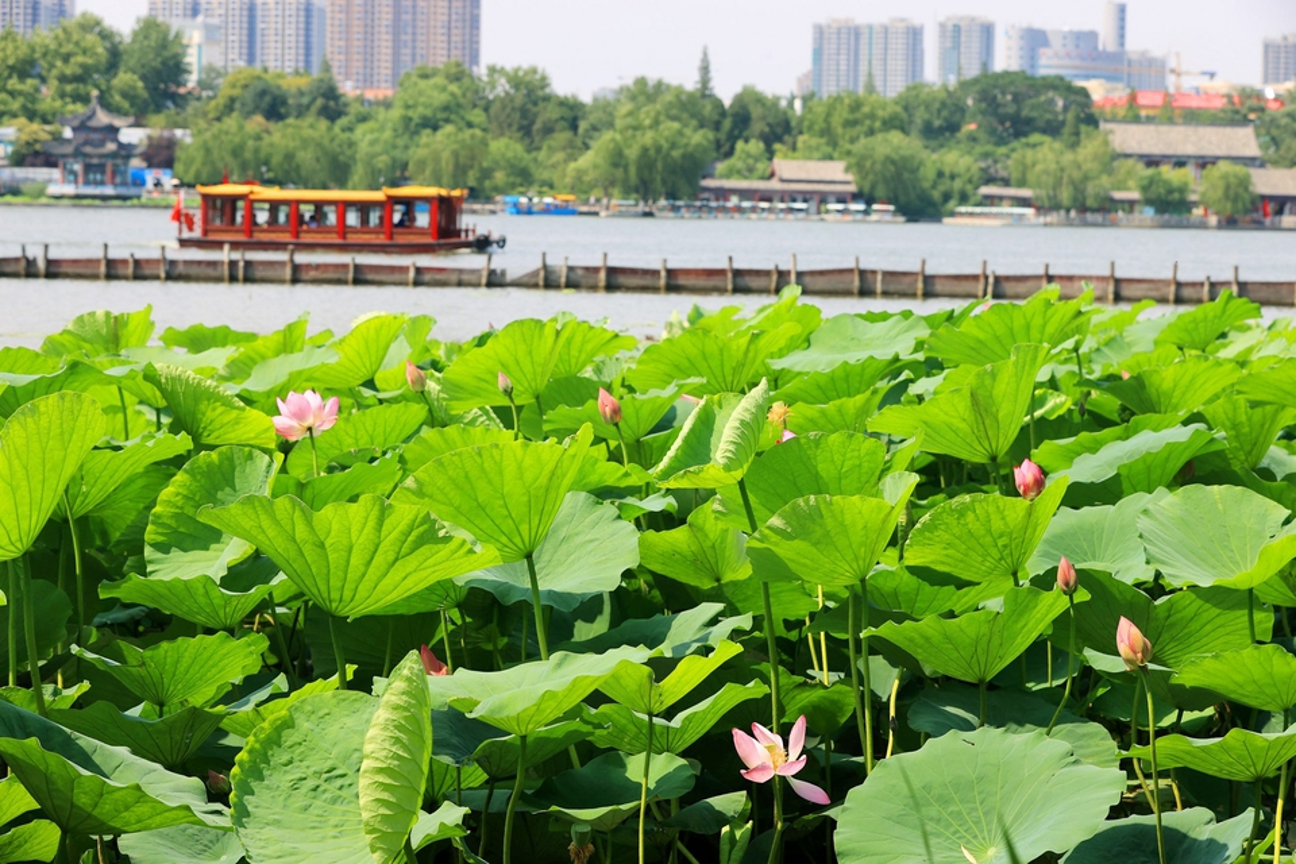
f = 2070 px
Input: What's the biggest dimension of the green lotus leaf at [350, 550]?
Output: Roughly 0.44 m
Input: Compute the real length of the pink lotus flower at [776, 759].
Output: Roughly 0.18 m
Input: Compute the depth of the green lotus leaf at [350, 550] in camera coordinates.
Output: Roughly 3.10 m
